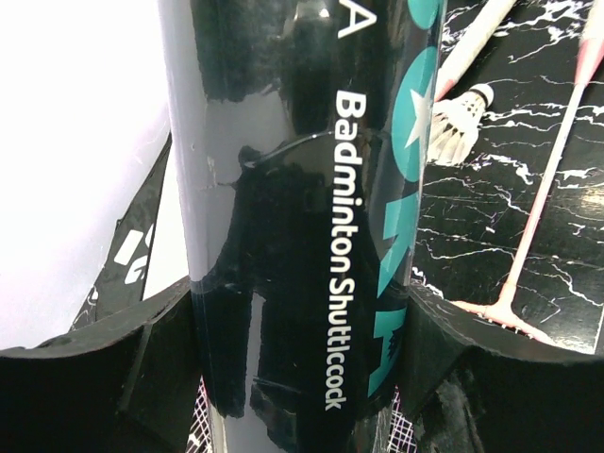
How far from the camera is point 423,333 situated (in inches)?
4.02

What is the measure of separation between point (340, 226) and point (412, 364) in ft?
0.19

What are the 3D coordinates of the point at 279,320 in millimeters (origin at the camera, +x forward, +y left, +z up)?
(86, 5, -21)

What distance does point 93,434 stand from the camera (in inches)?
2.67

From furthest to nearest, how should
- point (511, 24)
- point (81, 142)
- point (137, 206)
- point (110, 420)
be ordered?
1. point (137, 206)
2. point (81, 142)
3. point (511, 24)
4. point (110, 420)

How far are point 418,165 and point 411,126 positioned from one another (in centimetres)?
1.1

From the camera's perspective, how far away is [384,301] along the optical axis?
0.09 m

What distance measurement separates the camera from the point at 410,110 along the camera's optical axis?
75 mm

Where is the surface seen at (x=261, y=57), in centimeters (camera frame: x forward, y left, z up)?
(6.6, 0.8, 3.1)

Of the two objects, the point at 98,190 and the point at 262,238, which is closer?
the point at 262,238

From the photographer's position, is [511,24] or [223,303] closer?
[223,303]

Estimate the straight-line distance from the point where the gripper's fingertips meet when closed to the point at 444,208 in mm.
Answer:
260

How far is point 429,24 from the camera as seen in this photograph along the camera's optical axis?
0.234ft

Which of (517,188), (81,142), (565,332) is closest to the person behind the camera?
(565,332)

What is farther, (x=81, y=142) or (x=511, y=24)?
(x=81, y=142)

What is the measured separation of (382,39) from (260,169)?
0.03 metres

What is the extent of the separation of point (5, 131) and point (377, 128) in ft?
2.11

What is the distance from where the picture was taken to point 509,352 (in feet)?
0.22

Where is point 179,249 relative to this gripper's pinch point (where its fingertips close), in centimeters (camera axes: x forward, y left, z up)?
(37.3, 17.4, -0.9)

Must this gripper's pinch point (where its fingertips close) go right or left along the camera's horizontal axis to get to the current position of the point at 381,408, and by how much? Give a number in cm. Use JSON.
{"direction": "right", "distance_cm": 2.5}

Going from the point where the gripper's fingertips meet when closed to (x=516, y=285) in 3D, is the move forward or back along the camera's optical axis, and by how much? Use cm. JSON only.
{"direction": "forward", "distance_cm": 15.2}

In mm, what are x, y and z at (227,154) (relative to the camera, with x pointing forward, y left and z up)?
(75, 15, 15)

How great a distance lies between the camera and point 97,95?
609mm

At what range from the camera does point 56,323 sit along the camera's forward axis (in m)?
0.64

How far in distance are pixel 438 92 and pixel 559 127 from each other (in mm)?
123

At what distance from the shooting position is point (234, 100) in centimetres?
7.1

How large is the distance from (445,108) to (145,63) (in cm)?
55.4
